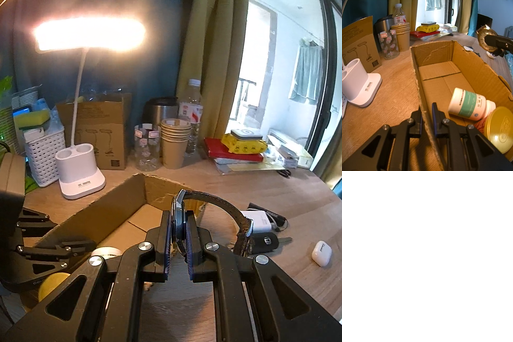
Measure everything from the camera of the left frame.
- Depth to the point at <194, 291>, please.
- approx. 0.164 meters
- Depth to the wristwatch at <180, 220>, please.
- approx. 0.103 meters
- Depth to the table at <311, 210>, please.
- approx. 0.285 meters
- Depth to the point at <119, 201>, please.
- approx. 0.238 meters
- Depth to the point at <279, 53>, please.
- approx. 1.416 meters
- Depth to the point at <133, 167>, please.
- approx. 0.408 meters
